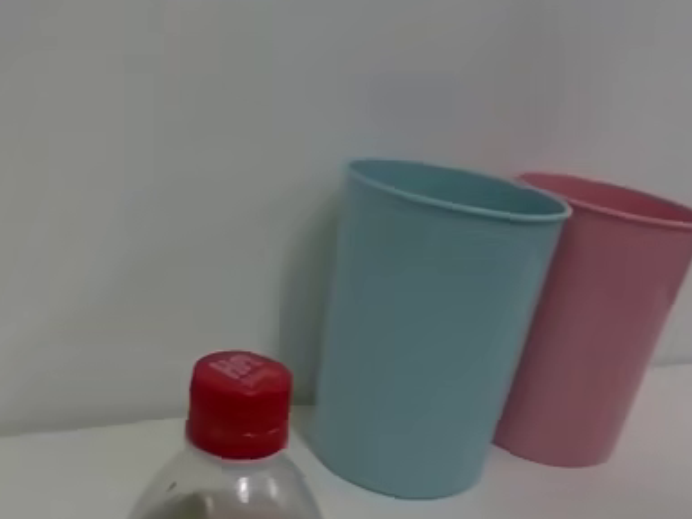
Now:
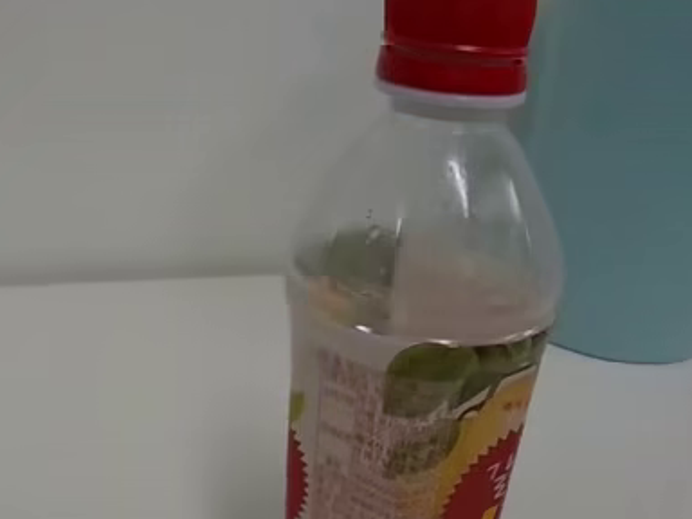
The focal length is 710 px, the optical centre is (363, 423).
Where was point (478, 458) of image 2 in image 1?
out of view
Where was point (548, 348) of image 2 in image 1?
[352, 486]
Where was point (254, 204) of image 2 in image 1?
[84, 364]
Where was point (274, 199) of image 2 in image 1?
[103, 359]
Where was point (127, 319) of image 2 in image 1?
out of view
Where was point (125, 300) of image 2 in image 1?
out of view
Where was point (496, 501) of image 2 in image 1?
out of view
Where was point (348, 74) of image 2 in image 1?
[169, 256]
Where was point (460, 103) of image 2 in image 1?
[242, 463]
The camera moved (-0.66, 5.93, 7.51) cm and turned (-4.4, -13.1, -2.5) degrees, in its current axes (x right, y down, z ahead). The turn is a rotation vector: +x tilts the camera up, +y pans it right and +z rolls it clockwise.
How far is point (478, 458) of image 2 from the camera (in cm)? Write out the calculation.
Match in image 1: out of view, so can't triangulate
Depth by eye ≈ 18.0 cm
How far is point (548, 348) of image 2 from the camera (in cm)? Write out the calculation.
Match in image 1: (352, 486)
Lens distortion: small
Without the rotation = (352, 486) rotated by (4.4, 13.1, 2.5) degrees = (515, 435)
Disparity in y = 435 - 348 = 87 px
Pixels from centre = 435 - 423 = 12 px
Depth = (focal length × move down - pixels from centre × move ahead) / disparity = (710 × 5.93 - 12 × 7.51) / 87 = (4210.3 - 90.12) / 87 = 4120.18 / 87 = 47.4 cm
